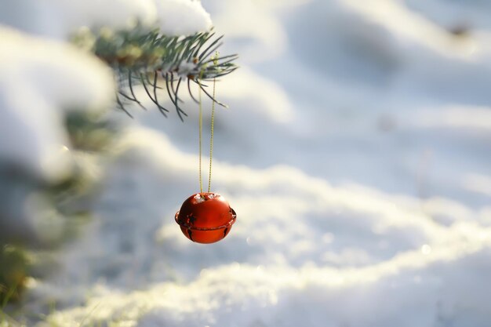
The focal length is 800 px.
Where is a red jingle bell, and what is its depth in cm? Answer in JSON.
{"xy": [205, 217], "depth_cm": 52.6}
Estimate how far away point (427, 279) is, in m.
0.661
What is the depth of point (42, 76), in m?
0.383
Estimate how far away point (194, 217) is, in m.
0.527
